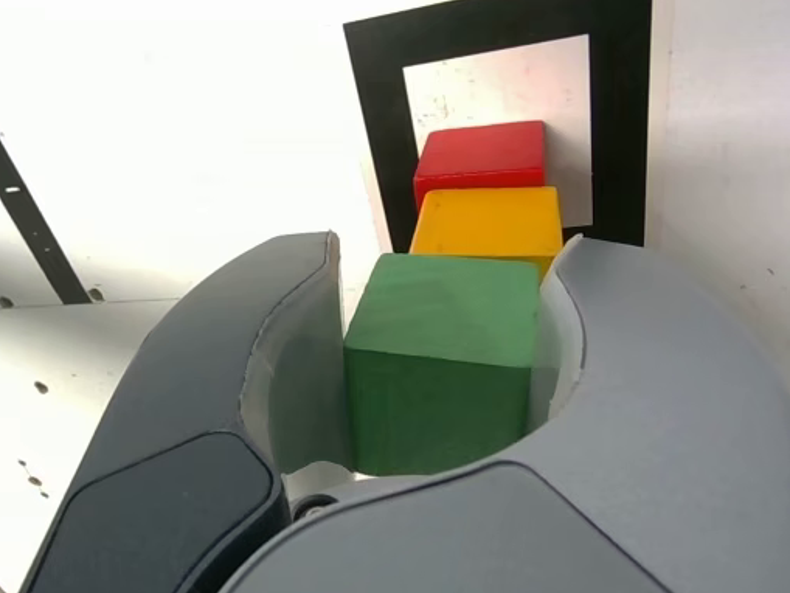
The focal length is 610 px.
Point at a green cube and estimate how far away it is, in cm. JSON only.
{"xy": [410, 364], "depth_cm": 11.6}
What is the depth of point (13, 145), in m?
0.275
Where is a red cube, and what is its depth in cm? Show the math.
Location: (486, 154)
Edge pixels: (417, 171), (544, 148)
Size in pixels = √((544 − 417)² + (171 − 148)²) = 129 px
Actual size ≈ 4.1 cm
Distance = focal length × actual size / size in pixels = 610 × 4.1 / 129 = 19.4 cm
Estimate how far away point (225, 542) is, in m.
0.063
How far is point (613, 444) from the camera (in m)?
0.064
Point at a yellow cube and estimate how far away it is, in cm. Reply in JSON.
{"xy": [514, 222], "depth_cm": 17.0}
